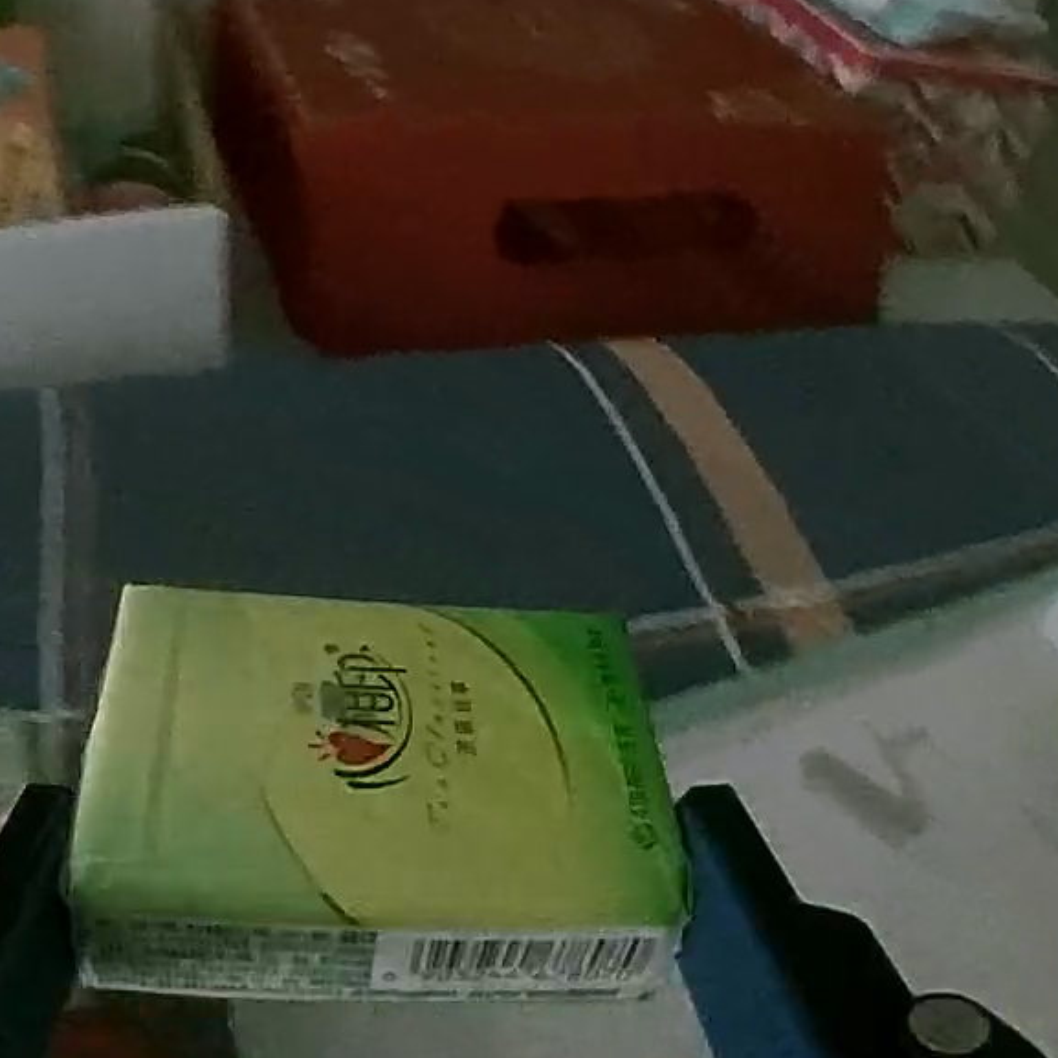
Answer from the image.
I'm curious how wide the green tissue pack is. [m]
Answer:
Looks like 0.062 metres.
